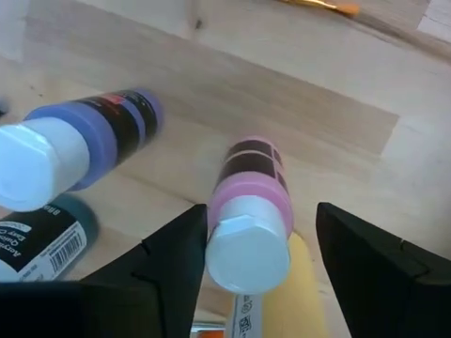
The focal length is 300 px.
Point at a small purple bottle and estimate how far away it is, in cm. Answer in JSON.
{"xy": [39, 158], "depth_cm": 8.9}
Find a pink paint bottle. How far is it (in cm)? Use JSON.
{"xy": [251, 216], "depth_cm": 9.1}
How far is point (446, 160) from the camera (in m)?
0.180
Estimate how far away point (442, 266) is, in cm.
6.2
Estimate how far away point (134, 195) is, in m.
0.201
